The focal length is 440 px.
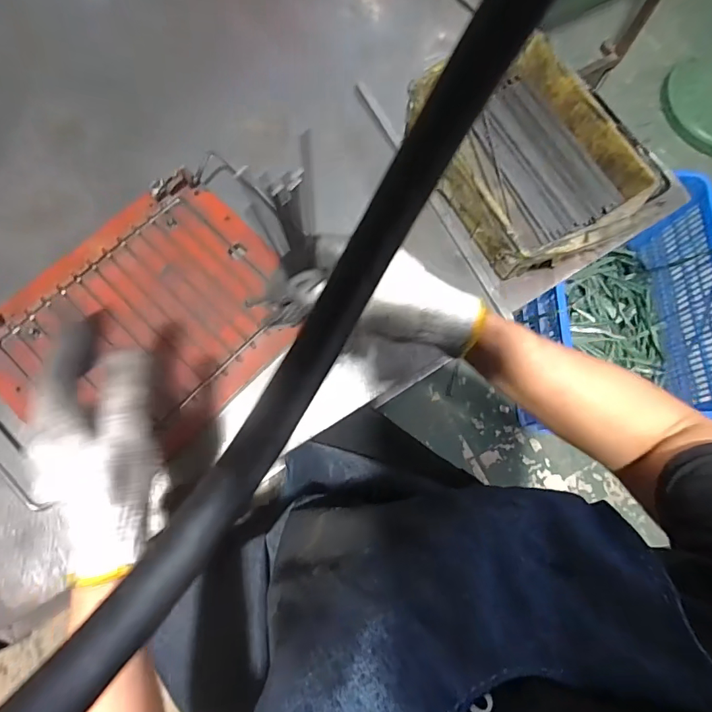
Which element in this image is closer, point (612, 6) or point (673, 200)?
point (673, 200)

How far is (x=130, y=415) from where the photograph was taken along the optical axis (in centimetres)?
28.2

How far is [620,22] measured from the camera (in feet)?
5.035

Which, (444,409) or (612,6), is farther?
(612,6)

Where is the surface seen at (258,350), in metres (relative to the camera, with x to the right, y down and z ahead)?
(-0.102, -0.006, 0.461)

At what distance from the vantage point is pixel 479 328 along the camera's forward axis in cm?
30.6

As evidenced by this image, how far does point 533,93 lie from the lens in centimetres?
52.9

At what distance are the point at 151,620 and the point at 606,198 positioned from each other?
717 mm

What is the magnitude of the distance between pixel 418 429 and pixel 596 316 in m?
0.535

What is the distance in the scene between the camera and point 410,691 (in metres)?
0.214

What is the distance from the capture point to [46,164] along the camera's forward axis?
1.669 feet

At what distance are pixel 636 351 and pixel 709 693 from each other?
43.96 inches

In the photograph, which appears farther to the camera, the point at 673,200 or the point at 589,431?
the point at 673,200

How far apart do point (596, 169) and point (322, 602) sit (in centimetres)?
52.1

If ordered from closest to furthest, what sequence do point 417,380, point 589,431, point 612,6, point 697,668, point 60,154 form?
1. point 697,668
2. point 589,431
3. point 60,154
4. point 417,380
5. point 612,6

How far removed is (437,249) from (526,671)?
405 mm

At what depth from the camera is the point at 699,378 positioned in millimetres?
1022

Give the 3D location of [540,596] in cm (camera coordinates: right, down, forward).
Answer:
(9.3, 12.1, 22.3)

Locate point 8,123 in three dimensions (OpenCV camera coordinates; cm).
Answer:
(-40.9, -27.4, 51.9)

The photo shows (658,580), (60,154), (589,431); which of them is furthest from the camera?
(60,154)

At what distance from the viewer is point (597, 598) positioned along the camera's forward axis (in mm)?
205

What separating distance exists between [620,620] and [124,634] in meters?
0.535

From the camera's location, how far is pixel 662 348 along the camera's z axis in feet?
3.704
